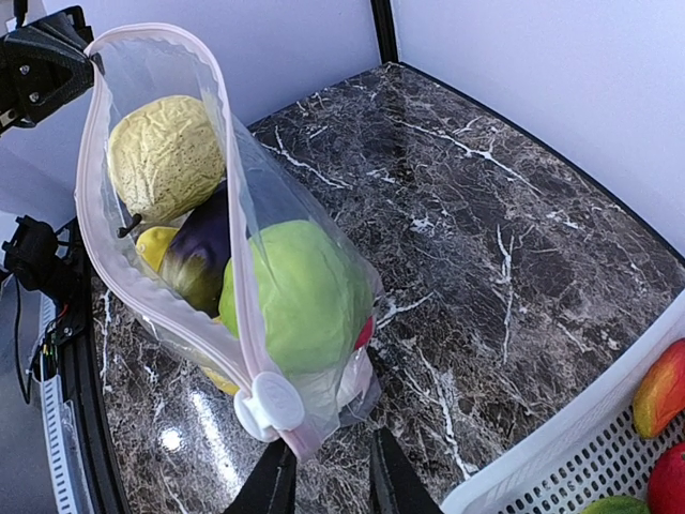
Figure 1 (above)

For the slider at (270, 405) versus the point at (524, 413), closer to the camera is the slider at (270, 405).
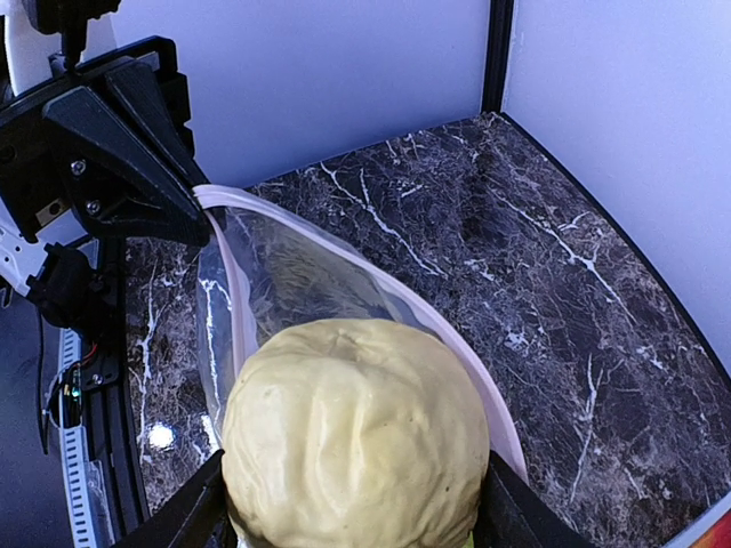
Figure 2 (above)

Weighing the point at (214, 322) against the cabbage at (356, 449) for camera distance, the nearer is the cabbage at (356, 449).
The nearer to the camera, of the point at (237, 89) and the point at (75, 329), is the point at (75, 329).
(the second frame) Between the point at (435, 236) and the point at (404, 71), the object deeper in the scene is the point at (404, 71).
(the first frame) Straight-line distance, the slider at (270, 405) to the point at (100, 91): 18.2 centimeters.
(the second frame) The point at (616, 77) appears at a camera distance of 40.7 centimeters.
